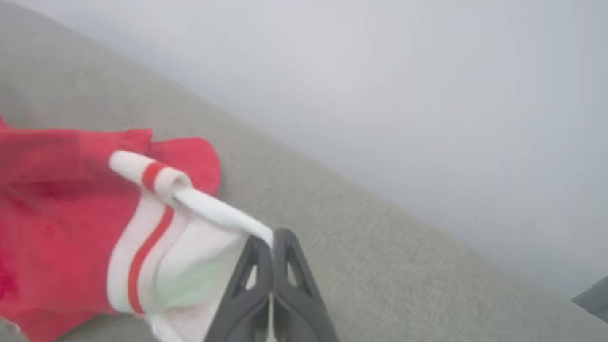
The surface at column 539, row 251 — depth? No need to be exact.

Its depth is about 48 cm.

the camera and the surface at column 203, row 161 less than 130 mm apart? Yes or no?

no

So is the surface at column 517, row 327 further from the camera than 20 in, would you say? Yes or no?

no

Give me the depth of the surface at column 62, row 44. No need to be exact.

39 cm.

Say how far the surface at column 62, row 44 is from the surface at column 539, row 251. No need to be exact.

Roughly 64 cm in a straight line.

